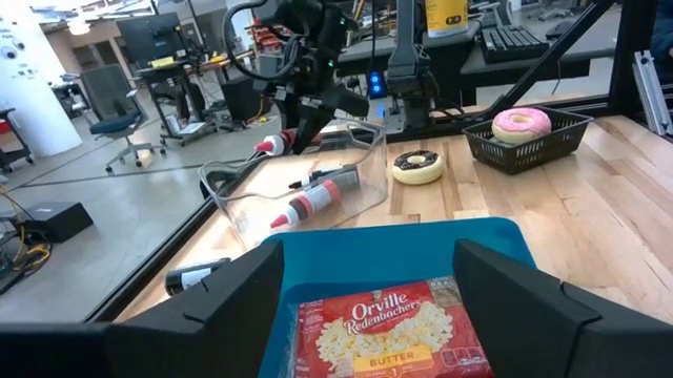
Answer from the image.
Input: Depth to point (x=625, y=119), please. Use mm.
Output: The depth is 592 mm.
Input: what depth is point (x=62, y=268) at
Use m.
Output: I'd estimate 2.311 m.
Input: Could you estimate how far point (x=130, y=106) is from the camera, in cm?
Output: Point (x=130, y=106) sits about 402.6 cm away.
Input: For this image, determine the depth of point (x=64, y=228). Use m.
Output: 2.696 m, roughly.
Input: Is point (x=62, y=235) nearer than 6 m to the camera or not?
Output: Yes.
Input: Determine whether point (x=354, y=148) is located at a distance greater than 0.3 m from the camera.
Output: Yes.
